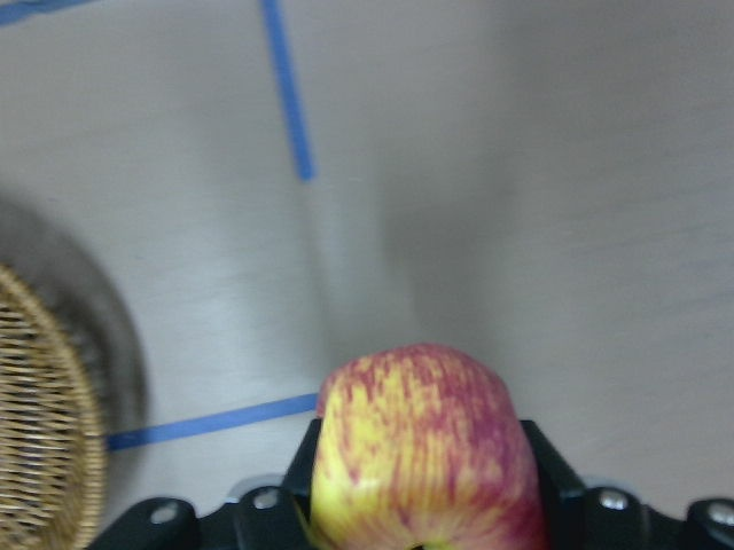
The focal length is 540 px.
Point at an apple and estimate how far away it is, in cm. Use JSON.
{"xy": [424, 464], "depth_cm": 10.8}
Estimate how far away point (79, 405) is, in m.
0.297
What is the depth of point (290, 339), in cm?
30.0
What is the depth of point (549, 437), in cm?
30.8
